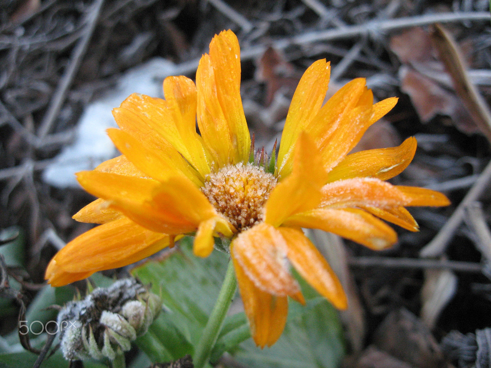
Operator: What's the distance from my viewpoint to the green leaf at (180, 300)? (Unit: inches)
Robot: 3.0 in.
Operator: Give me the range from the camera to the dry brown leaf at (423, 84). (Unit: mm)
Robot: 100 mm.
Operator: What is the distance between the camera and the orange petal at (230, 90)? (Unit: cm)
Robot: 6.2 cm.
